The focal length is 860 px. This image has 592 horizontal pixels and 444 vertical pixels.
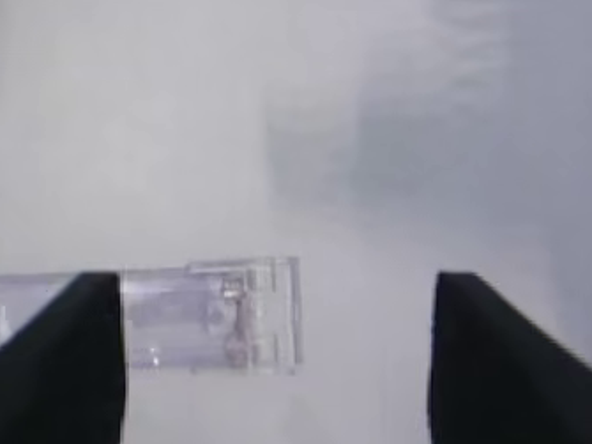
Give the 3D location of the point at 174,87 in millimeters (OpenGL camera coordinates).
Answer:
(-41, 45, -286)

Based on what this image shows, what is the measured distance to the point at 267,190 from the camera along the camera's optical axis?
0.291 meters

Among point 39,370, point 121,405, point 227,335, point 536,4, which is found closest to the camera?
point 39,370

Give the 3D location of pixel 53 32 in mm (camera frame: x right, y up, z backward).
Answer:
(-81, 63, -284)

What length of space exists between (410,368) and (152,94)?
0.420 feet

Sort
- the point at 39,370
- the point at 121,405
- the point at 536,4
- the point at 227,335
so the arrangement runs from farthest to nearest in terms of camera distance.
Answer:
the point at 227,335
the point at 536,4
the point at 121,405
the point at 39,370

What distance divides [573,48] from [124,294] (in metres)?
0.171

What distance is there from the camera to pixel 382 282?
296mm

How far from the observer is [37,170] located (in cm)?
29.3

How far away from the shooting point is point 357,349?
11.82 inches

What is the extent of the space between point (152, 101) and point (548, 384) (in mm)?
218

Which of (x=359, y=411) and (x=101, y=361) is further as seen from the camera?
(x=359, y=411)

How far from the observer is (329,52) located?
11.11 inches

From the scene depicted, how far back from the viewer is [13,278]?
0.984 feet

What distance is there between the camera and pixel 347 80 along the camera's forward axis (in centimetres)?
28.4

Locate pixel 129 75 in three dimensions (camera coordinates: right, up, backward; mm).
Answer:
(-56, 49, -286)

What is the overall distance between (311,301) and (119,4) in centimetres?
11.9

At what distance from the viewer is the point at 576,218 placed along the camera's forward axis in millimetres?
289

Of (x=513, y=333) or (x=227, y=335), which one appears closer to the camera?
(x=513, y=333)

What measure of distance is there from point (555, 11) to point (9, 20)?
18.0 cm

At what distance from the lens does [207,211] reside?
0.293 meters

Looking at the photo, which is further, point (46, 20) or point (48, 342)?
point (46, 20)

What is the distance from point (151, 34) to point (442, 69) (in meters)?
0.098
